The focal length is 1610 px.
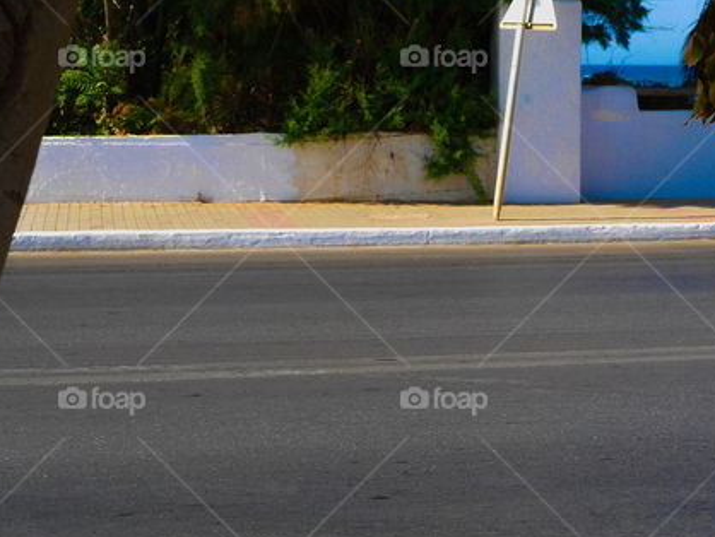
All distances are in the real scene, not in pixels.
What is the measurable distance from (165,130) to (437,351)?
36.4 ft

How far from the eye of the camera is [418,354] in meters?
9.21

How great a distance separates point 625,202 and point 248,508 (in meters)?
13.4

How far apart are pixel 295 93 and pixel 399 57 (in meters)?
1.63

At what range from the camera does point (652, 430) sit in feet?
23.6

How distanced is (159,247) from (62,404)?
7.56 meters

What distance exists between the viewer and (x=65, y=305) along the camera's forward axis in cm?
1144

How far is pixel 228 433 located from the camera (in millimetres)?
7211

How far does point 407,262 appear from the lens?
46.3 ft

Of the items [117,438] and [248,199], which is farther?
[248,199]

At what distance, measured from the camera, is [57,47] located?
1.88 metres

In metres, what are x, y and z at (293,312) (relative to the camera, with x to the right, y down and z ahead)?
(-0.44, 0.30, 11.06)

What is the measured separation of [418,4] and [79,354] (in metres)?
10.4

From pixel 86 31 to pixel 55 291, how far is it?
948 cm

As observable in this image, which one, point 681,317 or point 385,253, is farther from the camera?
point 385,253

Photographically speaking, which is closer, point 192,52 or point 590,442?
point 590,442

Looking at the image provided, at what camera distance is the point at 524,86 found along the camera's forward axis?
18426mm

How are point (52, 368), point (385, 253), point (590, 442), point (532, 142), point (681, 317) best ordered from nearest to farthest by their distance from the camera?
point (590, 442)
point (52, 368)
point (681, 317)
point (385, 253)
point (532, 142)

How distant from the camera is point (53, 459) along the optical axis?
6752 mm

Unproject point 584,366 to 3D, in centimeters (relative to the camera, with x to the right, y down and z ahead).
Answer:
(124, 54, 880)

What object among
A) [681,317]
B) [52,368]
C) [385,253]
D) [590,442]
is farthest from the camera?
[385,253]

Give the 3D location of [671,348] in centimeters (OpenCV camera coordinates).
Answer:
(183, 46, 937)

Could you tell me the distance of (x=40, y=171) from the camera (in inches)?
740
